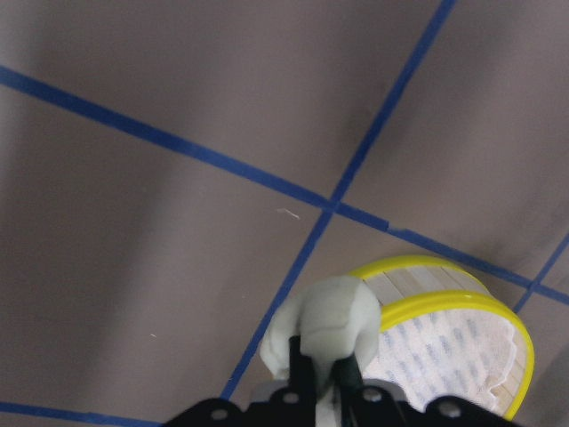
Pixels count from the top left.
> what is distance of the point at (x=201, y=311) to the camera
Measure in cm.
32.0cm.
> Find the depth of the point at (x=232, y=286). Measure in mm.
318mm.
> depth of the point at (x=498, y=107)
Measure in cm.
31.6cm.
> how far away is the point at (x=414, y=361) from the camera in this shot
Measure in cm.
36.5cm.
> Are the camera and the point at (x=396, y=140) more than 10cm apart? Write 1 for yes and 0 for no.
1
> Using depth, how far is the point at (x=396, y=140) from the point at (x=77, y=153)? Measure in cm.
21.7cm.
